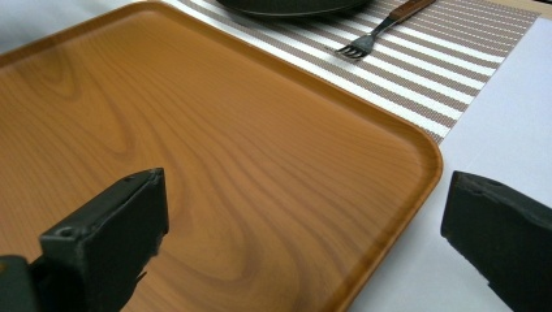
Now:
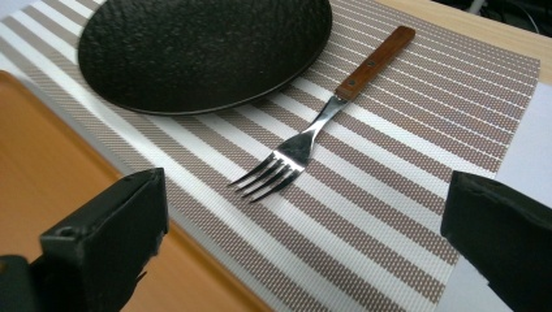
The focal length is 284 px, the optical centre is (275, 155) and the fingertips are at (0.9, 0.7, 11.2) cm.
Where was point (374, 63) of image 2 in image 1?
[415, 2]
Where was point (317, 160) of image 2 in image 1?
[377, 50]
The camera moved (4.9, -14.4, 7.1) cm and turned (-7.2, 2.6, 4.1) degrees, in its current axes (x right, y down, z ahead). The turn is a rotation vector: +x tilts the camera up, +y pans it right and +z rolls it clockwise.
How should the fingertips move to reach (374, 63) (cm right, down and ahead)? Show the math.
Same point in image 1: (415, 2)
Lens distortion: small
Without the rotation = (415, 2) rotated by (7.2, -2.6, -4.1) degrees = (397, -54)
Parallax in y = -54 − 63 = -117 px
Pixels from centre = -54 − 155 = -209 px
Depth = (focal length × move down − pixels from centre × move ahead) ÷ parallax = (284 × (-14.4) − (-209) × 7.1) ÷ (-117) = (-4089.6 − (-1483.9)) ÷ (-117) = -2605.7 ÷ (-117) = 22.3 cm
Right of the camera = (x − centre x) × depth ÷ focal length = (374 − 275) × 22.3 ÷ 284 = 7.8 cm
Down from the camera = (y − centre y) × depth ÷ focal length = (63 − 155) × 22.3 ÷ 284 = -7.2 cm
Offset = (right, down, depth) − fingertips = (7.8, -7.2, 22.3) − (0.9, 0.7, 11.2) = (6.9, -7.9, 11.1) cm
Would the fingertips close on that exact spot? no
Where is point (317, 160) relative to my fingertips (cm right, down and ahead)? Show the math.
Same point in image 1: (377, 50)
Lens distortion: small
Without the rotation = (377, 50) rotated by (7.2, -2.6, -4.1) degrees = (359, 2)
Parallax in y = 2 − 160 = -158 px
Pixels from centre = 2 − 155 = -153 px
Depth = (focal length × move down − pixels from centre × move ahead) ÷ parallax = (284 × (-14.4) − (-153) × 7.1) ÷ (-158) = (-4089.6 − (-1086.3)) ÷ (-158) = -3003.3 ÷ (-158) = 19.0 cm
Right of the camera = (x − centre x) × depth ÷ focal length = (317 − 275) × 19.0 ÷ 284 = 2.8 cm
Down from the camera = (y − centre y) × depth ÷ focal length = (160 − 155) × 19.0 ÷ 284 = 0.3 cm
Offset = (right, down, depth) − fingertips = (2.8, 0.3, 19.0) − (0.9, 0.7, 11.2) = (1.9, -0.4, 7.8) cm
Would the fingertips close on that exact spot? no
